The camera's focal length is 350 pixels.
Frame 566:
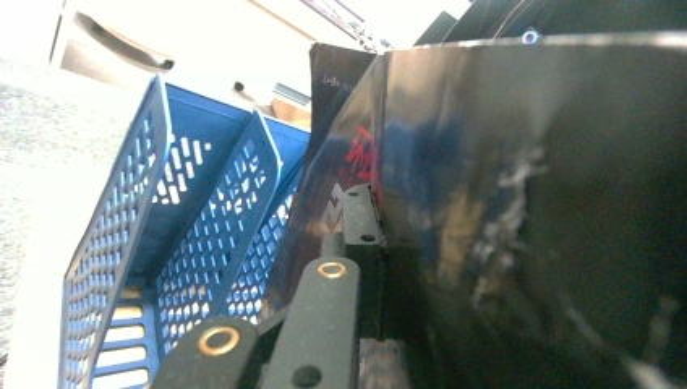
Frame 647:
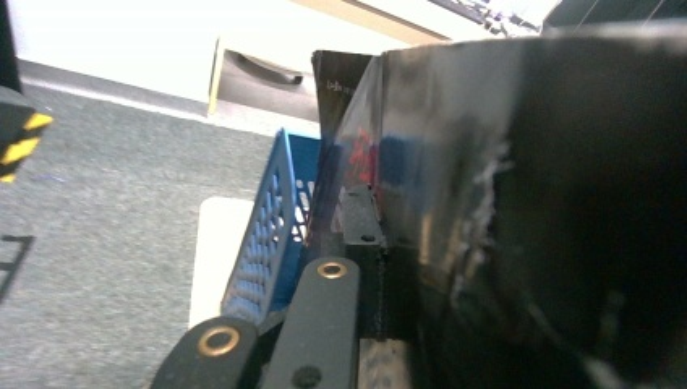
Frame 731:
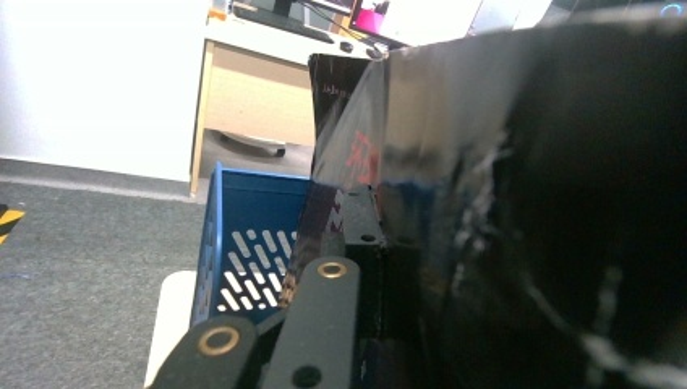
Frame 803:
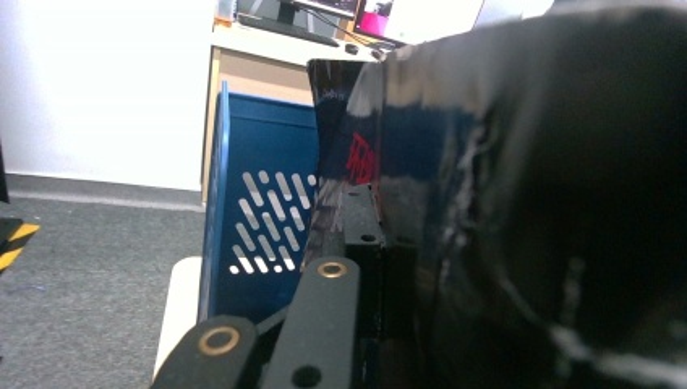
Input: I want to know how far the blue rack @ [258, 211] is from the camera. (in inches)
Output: 9.3 in
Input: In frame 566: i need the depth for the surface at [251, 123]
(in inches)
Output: 12.2 in
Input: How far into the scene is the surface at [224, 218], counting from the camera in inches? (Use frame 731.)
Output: 9.1 in
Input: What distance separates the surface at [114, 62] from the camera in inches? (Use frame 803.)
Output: 47.7 in
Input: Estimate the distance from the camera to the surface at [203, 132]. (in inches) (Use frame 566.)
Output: 12.1 in
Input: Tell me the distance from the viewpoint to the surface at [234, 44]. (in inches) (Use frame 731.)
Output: 50.6 in
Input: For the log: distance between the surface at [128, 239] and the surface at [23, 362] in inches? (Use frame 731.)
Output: 18.9 in
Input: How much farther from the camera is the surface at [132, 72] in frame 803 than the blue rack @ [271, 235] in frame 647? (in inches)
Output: 39.3 in
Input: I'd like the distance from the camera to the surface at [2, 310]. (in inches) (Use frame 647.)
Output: 33.4 in
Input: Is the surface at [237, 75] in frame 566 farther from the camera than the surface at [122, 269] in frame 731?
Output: yes
